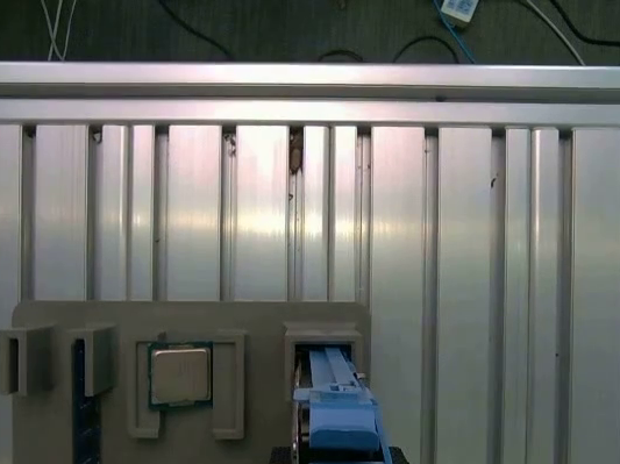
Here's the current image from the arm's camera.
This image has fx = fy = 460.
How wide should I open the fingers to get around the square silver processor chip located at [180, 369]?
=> 3.2 centimetres.
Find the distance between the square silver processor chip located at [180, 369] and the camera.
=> 25.6 centimetres.
